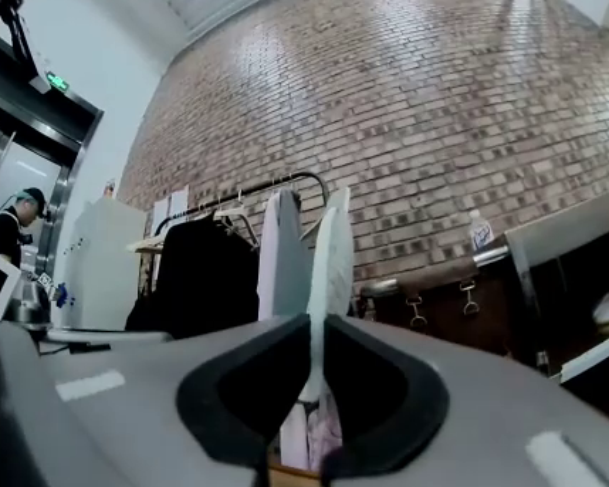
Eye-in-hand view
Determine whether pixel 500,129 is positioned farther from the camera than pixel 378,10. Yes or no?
No.

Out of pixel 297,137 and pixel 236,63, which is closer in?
pixel 297,137

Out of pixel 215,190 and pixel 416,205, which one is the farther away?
pixel 215,190

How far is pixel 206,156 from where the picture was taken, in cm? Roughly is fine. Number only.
142

